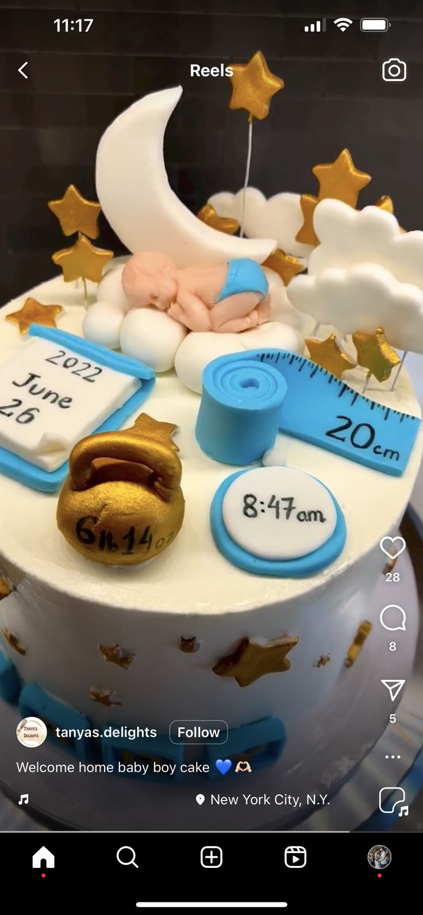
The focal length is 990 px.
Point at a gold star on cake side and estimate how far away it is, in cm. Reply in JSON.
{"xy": [256, 660], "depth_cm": 40.6}
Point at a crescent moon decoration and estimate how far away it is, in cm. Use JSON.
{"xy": [154, 194], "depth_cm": 49.5}
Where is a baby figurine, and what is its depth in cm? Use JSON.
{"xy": [200, 291], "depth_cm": 48.3}
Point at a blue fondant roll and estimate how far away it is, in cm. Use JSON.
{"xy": [239, 409], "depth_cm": 41.8}
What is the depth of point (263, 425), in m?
0.427
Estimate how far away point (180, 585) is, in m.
0.392
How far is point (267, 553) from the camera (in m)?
0.396
